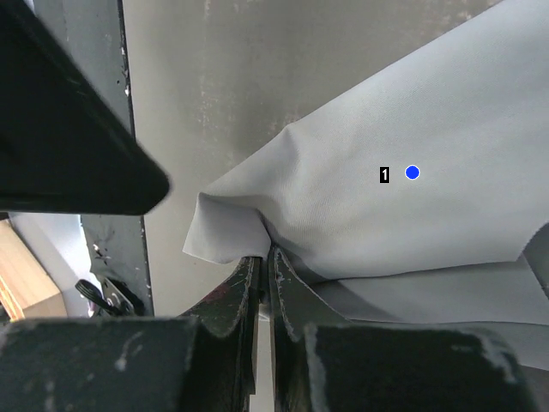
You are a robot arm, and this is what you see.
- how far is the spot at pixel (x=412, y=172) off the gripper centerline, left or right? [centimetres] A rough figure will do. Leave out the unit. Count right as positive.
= 4
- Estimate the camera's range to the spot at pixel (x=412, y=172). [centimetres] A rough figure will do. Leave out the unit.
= 10
